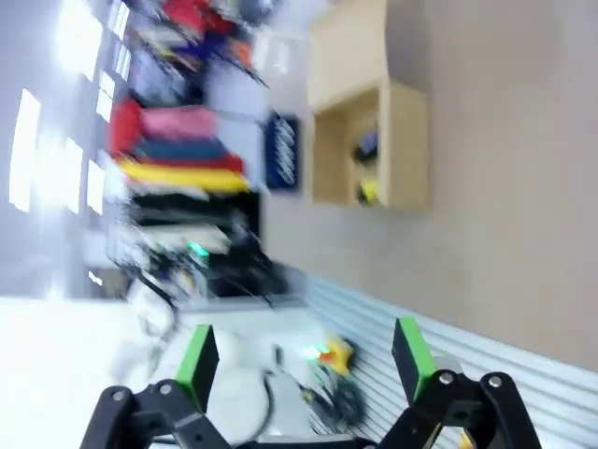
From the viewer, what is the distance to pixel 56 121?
330.8cm

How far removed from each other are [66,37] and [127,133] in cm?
287.4

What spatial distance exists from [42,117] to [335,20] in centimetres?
377.5

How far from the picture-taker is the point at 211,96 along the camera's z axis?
6.25 meters

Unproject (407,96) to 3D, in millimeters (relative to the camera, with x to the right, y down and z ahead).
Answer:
(162, -202, 464)

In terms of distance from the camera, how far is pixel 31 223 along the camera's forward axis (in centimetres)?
276.2

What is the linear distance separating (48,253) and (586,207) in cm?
457.1

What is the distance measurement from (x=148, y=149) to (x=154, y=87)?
544.8 centimetres

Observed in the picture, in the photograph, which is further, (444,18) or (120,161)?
(120,161)

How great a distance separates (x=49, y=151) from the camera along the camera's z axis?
3209mm

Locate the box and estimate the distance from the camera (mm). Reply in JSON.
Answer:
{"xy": [406, 139], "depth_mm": 468}

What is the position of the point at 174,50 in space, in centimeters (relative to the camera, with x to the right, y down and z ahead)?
(-160.4, -229.9, 369.3)

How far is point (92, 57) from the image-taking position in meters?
4.20

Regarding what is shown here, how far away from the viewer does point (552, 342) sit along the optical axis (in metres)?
0.30

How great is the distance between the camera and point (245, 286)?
11.695 ft

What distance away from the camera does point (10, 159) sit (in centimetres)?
212.8

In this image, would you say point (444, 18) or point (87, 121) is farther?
point (87, 121)

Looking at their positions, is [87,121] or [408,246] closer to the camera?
[408,246]
